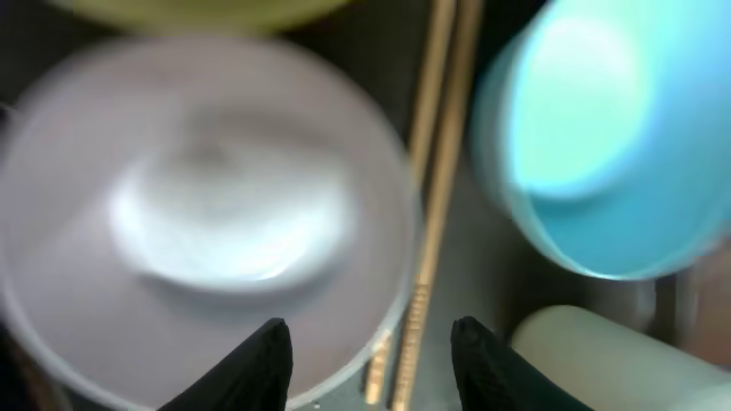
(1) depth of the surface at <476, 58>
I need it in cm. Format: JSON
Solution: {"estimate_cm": 16.3}
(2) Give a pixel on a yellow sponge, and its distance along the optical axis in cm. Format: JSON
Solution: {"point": null, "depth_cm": null}
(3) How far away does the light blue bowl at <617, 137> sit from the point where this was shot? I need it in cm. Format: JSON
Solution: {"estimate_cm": 18.3}
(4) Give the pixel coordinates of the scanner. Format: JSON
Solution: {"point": null}
